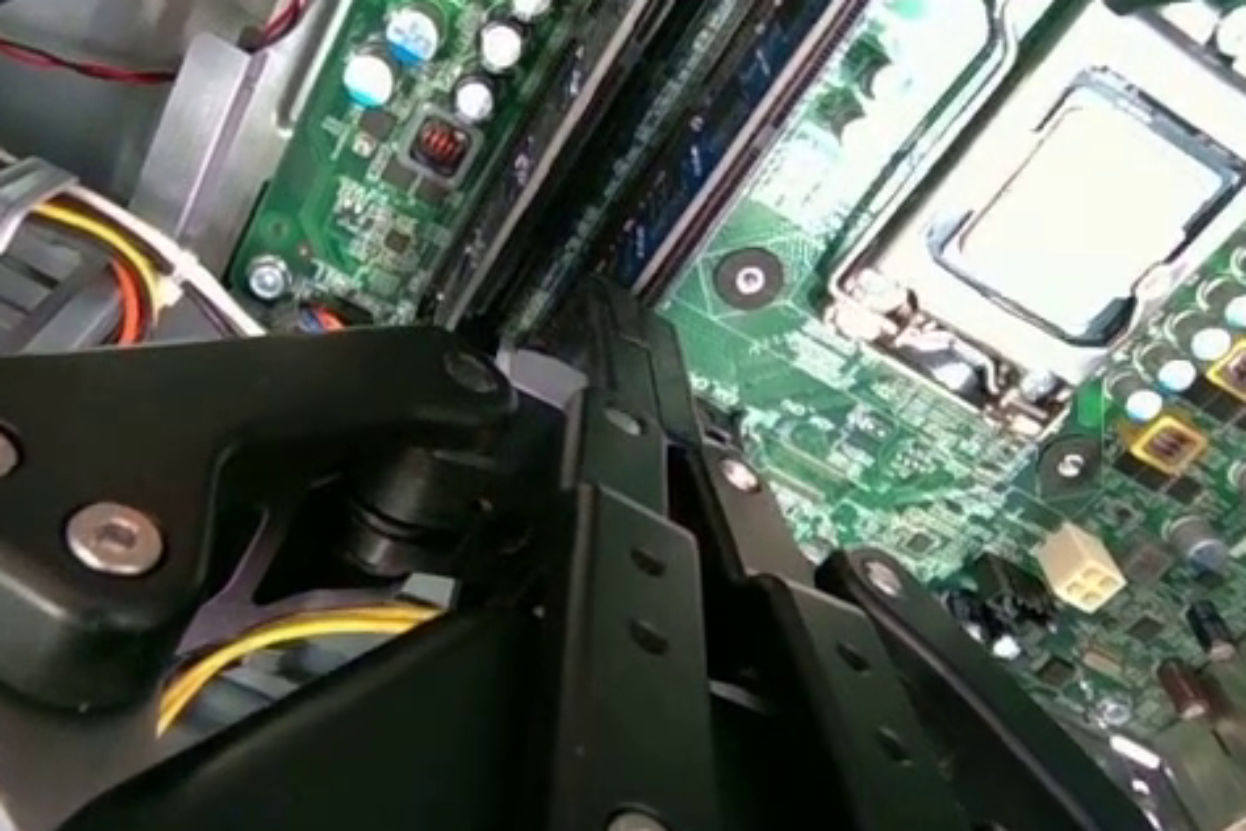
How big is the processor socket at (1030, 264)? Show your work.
Physical size ≈ 6.8 cm
Edge pixels: (949, 392), (1181, 31)
Size in pixels = √((1181 - 949)² + (392 - 31)²) = 429 px
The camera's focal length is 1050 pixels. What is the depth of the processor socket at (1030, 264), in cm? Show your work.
Depth = focal length · physical size / size in pixels = 1050 · 6.8 / 429 = 16.6 cm
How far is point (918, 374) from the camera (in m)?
0.189
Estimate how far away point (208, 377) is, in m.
0.096
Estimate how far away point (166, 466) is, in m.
0.083
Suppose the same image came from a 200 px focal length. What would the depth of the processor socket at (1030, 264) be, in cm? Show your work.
Depth = focal length · physical size / size in pixels = 200 · 6.8 / 429 = 3.2 cm
